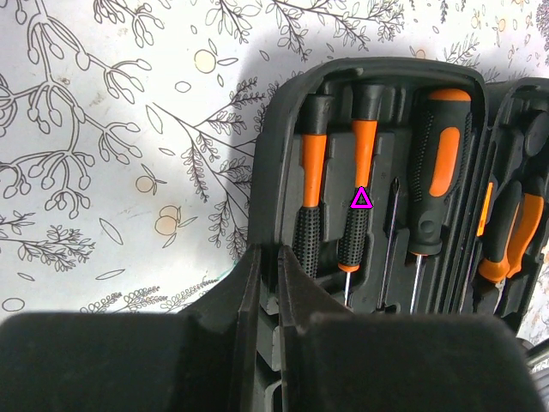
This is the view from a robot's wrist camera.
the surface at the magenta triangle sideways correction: Right 45 millimeters.
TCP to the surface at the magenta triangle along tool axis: 27 millimeters.
